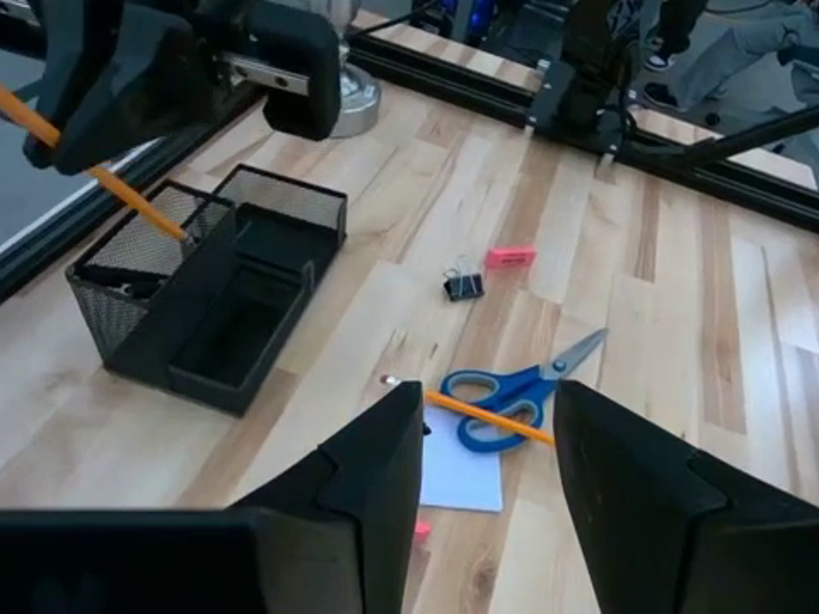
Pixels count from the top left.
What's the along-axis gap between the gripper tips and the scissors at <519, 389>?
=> approximately 0.295 m
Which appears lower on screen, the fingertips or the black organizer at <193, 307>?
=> the fingertips
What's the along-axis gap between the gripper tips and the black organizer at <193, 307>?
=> approximately 0.262 m
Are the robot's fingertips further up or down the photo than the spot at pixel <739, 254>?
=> down
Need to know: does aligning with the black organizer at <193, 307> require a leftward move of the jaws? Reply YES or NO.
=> YES
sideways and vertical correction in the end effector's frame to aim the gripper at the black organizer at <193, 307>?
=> left 0.183 m, down 0.071 m
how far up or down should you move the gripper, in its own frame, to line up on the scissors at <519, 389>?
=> down 0.151 m
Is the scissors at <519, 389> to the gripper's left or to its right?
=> right
